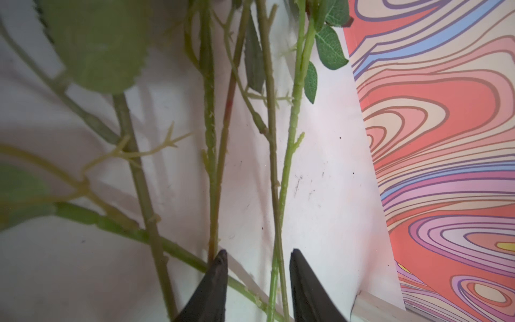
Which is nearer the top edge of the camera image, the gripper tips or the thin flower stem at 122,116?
the thin flower stem at 122,116
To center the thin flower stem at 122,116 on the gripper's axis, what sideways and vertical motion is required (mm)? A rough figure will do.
left: 59; up: 68
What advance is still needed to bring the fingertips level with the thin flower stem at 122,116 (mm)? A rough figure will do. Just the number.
14
